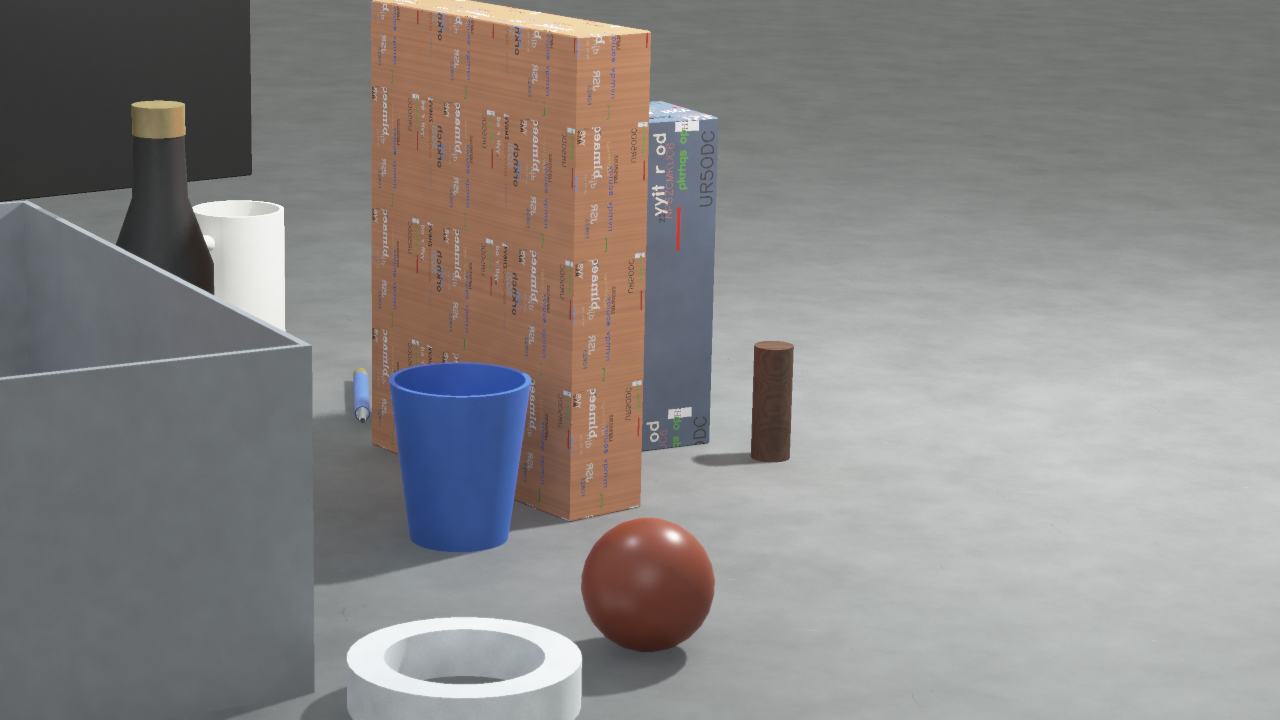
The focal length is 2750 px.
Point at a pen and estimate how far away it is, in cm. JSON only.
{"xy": [361, 394], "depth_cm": 181.5}
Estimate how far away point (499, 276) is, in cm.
160.2
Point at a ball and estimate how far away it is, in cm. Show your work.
Pixel: (648, 584)
Edges: (601, 537), (695, 631)
Size in pixels = √((695 − 601)² + (631 − 537)²) = 133 px
Physical size ≈ 6.5 cm
Distance = focal length × physical size ÷ size in pixels = 2750 × 6.5 ÷ 133 = 134.4 cm
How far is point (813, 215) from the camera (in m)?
2.522
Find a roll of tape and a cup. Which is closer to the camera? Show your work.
Roll of tape: pixel (464, 654), depth ≈ 133.0 cm
Cup: pixel (459, 451), depth ≈ 150.1 cm
Depths: 133.0 < 150.1
Closer to the camera: roll of tape
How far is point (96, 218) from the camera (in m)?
2.435
